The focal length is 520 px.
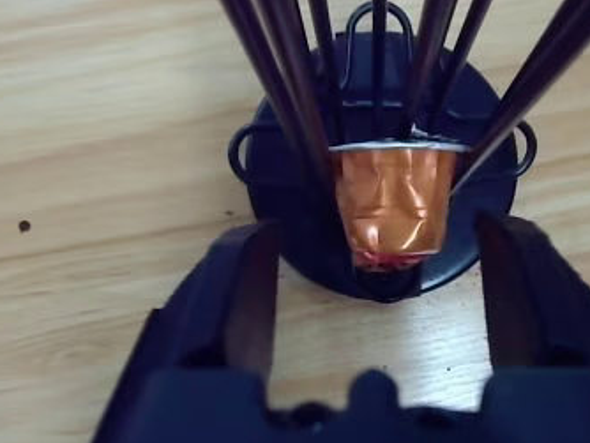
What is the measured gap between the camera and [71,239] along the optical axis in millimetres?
230

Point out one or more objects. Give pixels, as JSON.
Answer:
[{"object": "orange capsule", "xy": [396, 202]}, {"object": "black wire rack", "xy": [385, 152]}]

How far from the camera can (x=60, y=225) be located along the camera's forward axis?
232mm

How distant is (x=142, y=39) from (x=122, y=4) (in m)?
0.018

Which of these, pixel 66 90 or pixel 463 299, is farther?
pixel 66 90

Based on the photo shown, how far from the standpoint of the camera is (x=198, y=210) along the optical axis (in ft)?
0.738

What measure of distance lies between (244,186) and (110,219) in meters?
0.057

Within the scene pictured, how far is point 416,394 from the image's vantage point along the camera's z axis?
20.4 centimetres

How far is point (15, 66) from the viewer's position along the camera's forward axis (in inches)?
9.60

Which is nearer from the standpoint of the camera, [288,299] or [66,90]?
[288,299]

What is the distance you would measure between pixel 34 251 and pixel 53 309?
0.025m

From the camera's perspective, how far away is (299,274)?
8.49 inches

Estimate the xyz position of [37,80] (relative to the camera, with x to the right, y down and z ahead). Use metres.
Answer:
(-0.107, -0.059, 0.242)

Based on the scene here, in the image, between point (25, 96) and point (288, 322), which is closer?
point (288, 322)

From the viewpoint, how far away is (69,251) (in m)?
0.230

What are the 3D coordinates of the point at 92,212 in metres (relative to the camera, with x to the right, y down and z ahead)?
(-0.082, -0.003, 0.231)

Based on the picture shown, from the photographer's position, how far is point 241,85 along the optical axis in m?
0.230

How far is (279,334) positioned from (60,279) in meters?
0.092
